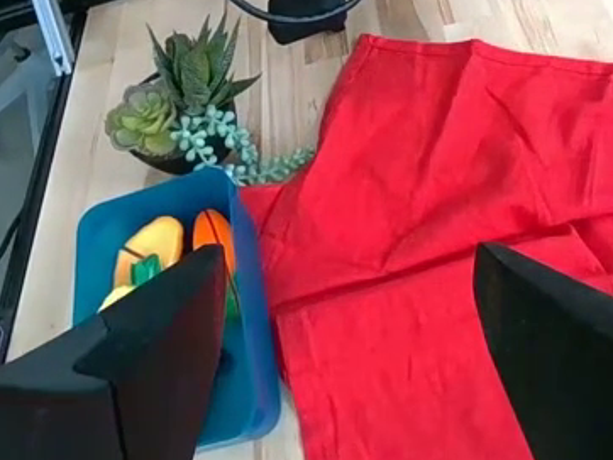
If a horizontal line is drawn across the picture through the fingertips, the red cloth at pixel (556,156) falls above it.
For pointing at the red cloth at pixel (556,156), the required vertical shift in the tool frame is down.
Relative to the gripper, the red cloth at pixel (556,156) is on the right.
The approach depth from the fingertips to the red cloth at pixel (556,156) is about 28.5cm.
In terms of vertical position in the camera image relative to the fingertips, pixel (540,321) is further down.
